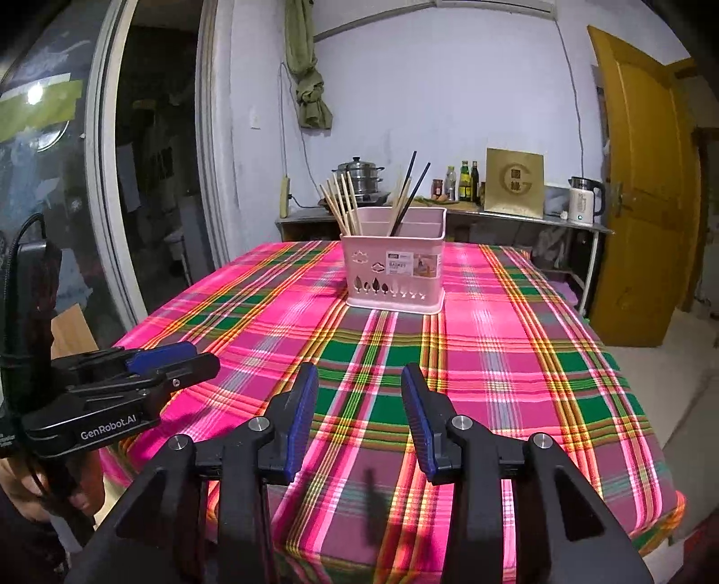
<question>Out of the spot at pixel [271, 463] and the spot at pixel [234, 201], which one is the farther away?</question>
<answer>spot at pixel [234, 201]</answer>
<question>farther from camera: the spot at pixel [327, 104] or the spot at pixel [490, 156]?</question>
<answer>spot at pixel [327, 104]</answer>
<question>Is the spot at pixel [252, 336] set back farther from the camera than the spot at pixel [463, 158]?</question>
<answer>nope</answer>
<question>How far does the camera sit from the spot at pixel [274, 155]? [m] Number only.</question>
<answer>1.35</answer>
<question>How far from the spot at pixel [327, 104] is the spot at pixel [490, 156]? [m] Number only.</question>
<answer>1.17</answer>
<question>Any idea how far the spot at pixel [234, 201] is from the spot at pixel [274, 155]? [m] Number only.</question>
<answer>0.38</answer>
